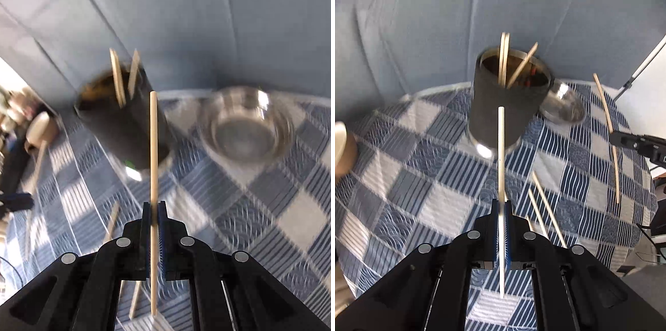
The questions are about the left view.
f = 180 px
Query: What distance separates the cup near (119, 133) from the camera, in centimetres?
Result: 21.2 cm.
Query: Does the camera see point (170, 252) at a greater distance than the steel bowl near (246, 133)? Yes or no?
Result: No.
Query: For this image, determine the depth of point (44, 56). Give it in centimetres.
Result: 29.4 cm.
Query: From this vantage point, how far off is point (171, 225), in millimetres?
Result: 100 mm.
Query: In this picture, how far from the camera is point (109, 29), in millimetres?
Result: 239 mm.
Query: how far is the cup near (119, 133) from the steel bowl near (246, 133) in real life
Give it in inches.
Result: 8.5 in.
